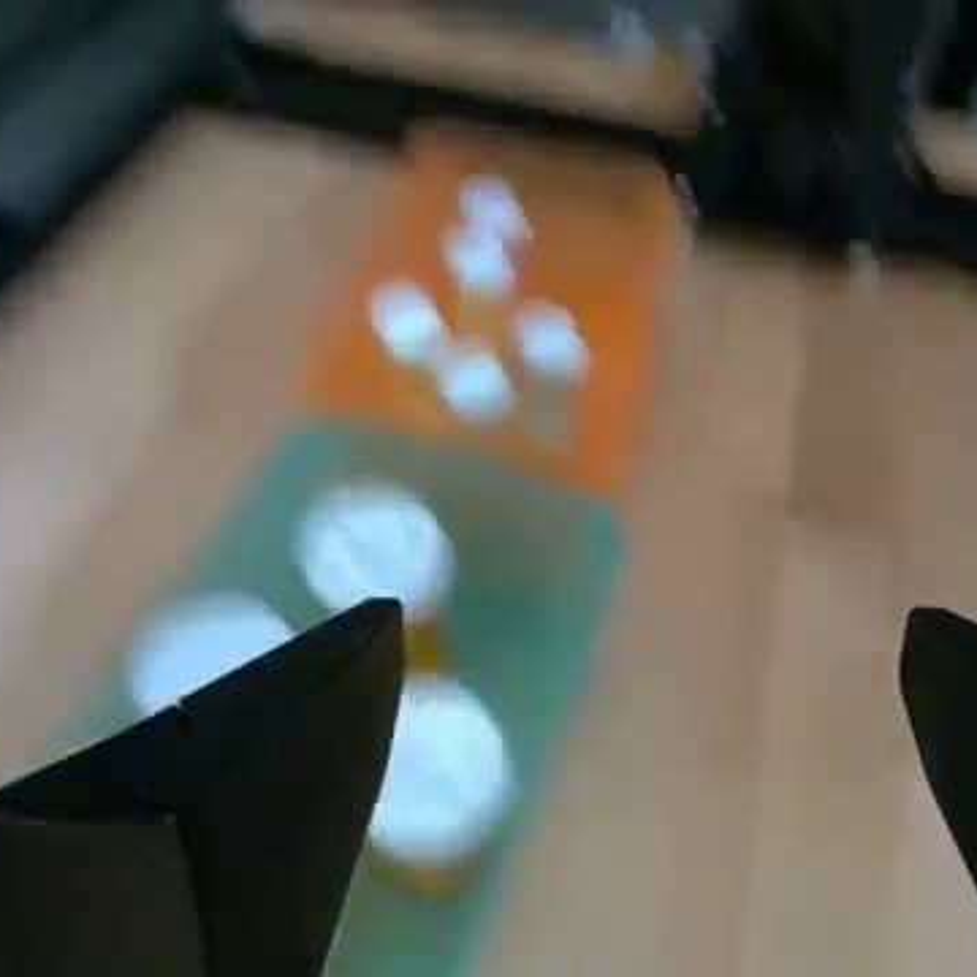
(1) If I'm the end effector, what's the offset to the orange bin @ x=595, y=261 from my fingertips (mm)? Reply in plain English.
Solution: 2 mm to the left, 19 mm up and 320 mm forward to reach the orange bin.
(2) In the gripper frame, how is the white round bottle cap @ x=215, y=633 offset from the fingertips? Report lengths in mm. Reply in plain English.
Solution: The TCP reaches the white round bottle cap @ x=215, y=633 after a tool-frame translation of 116 mm to the left, 69 mm down and 130 mm forward.
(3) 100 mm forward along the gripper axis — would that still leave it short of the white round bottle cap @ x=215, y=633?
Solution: yes
